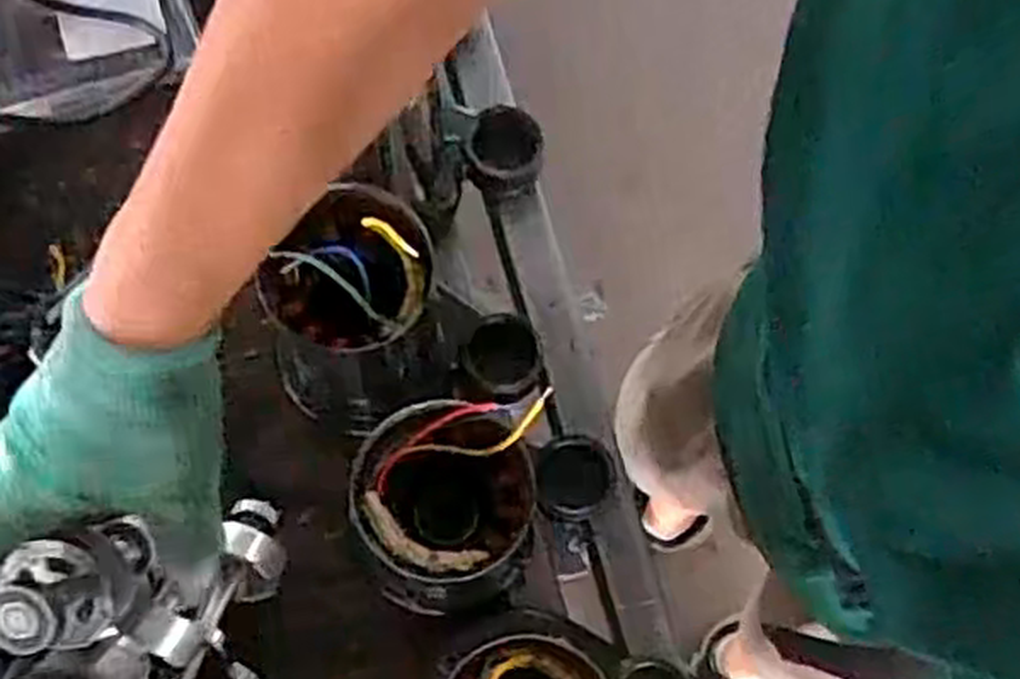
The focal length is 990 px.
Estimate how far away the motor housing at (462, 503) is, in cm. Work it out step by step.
Endpoints: (450, 399), (450, 616)
Physical size ≈ 12.3 cm
Size in the image = 616 - 399 = 217 px
Depth = focal length · physical size / size in the image = 990 · 12.3 / 217 = 56.1 cm
